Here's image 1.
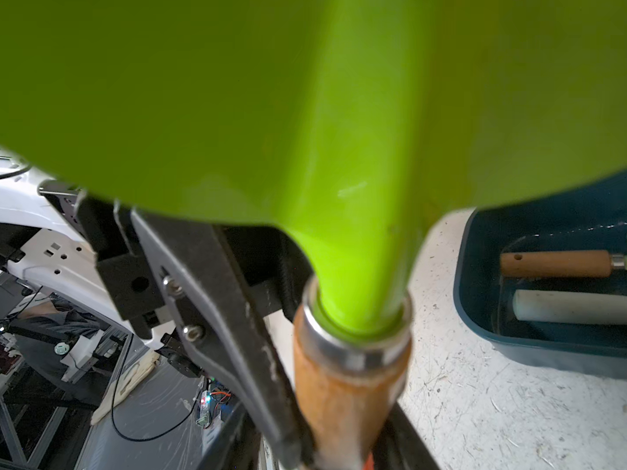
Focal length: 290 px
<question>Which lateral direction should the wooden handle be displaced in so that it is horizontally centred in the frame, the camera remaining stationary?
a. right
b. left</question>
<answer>b</answer>
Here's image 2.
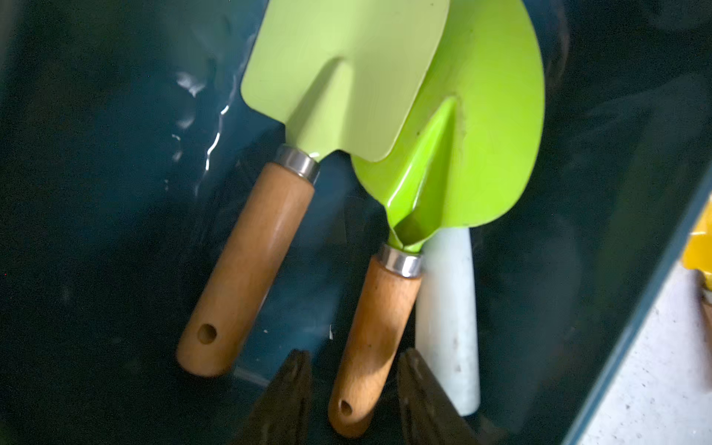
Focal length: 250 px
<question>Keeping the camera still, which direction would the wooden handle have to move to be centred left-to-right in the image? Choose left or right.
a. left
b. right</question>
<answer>b</answer>
